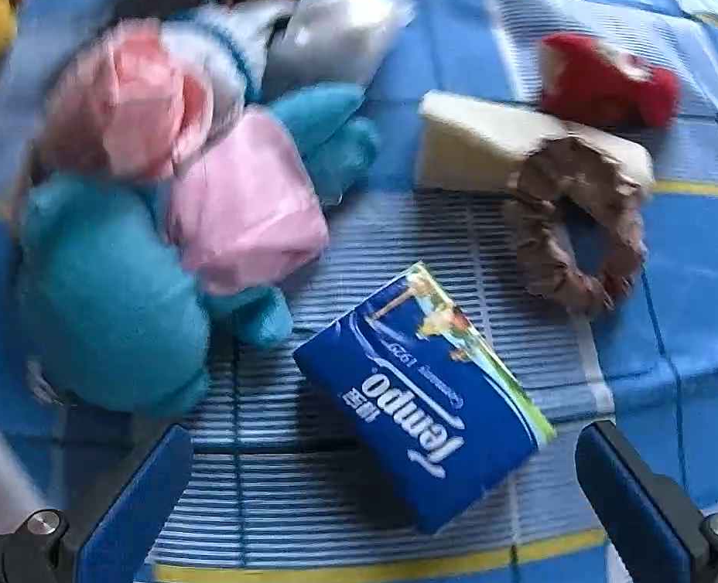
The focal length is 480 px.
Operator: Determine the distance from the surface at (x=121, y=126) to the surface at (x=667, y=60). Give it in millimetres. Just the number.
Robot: 298
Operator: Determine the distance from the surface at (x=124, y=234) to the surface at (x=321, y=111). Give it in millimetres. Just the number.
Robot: 88
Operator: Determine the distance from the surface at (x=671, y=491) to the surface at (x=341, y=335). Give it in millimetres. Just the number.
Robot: 103
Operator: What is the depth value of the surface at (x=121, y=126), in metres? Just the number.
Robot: 0.112
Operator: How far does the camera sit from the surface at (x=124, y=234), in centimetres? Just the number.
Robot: 12.5
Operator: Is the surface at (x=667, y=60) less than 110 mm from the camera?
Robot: nope
